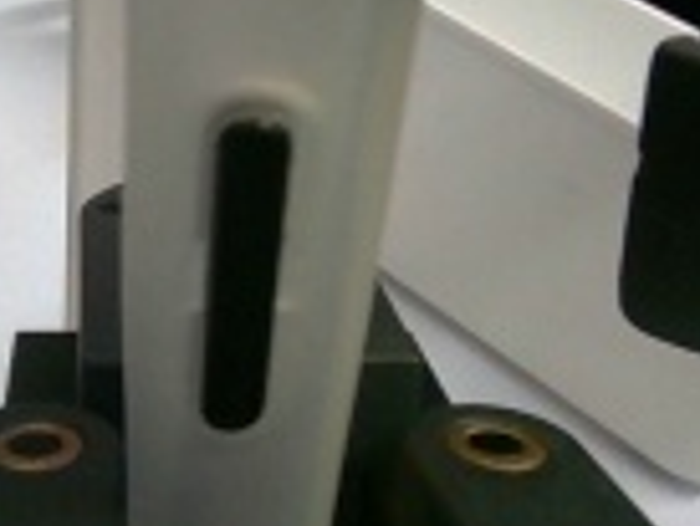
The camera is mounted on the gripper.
So how far away from us is the point at x=493, y=181 in this picture (cm)?
~35.7 cm

what is distance of the point at x=431, y=441 to the camera
Answer in cm.
~7.7 cm

Tell me the distance from the viewpoint to the point at x=58, y=191. Answer in cm.
~36.7 cm

What's the z-distance of the point at x=43, y=217 from the camera (cm)?
~35.2 cm

Find the depth of the point at x=53, y=462. Answer in cm.
~7.1 cm

Checking: how far is the point at x=217, y=421 from my camera right now (cm)?
~6.7 cm

please estimate depth for the point at x=574, y=385
Answer in cm.
~37.1 cm

